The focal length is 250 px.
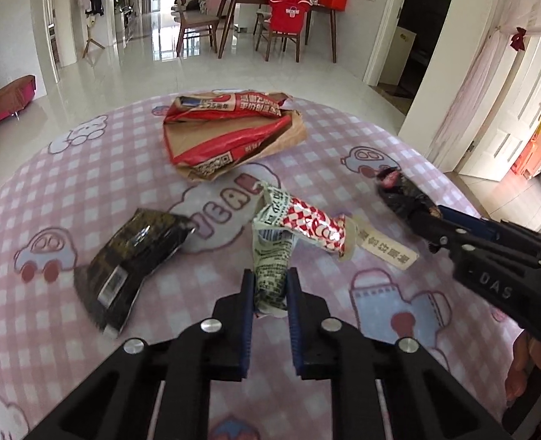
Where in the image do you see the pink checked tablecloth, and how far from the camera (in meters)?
(102,169), 0.178 meters

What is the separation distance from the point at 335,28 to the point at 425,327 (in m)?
3.343

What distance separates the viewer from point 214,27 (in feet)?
6.948

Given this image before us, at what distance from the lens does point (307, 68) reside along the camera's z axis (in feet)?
7.617

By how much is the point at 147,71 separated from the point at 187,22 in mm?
723

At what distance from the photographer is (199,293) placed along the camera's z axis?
0.134 metres

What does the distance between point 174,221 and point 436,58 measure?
6.064 feet

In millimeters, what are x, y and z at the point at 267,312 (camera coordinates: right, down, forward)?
(-1, 43, 113)

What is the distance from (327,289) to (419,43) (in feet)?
10.553

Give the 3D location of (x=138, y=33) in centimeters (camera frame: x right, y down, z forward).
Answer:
(-227.5, -318.7, 301.8)

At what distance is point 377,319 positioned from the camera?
0.138m

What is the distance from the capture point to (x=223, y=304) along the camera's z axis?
9.3cm

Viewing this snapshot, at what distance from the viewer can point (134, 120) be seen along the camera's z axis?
0.736 feet

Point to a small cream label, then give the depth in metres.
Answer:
(385, 247), 0.167 metres

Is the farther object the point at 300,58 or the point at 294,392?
the point at 300,58

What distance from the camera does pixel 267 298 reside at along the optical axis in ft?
0.366

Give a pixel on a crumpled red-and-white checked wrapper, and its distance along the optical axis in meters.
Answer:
(299, 222), 0.132 meters

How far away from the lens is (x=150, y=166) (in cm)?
18.7

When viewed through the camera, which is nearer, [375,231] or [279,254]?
[279,254]

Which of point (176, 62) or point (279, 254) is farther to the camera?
point (176, 62)

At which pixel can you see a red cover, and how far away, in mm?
[287,17], 1915 mm
